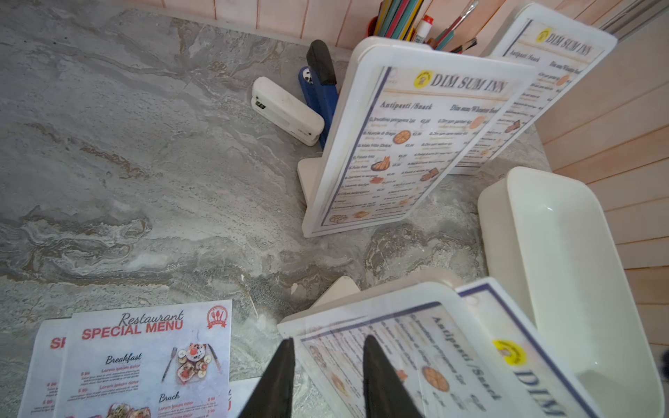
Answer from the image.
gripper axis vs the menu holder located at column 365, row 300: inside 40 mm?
yes
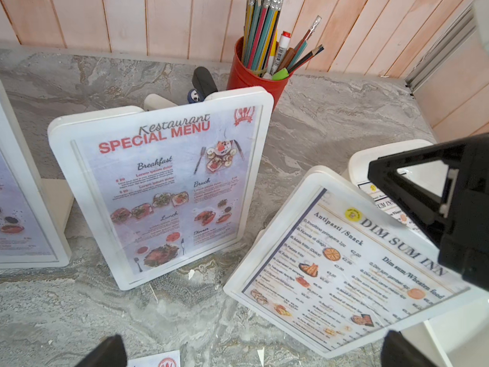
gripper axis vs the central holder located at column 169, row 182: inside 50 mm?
no
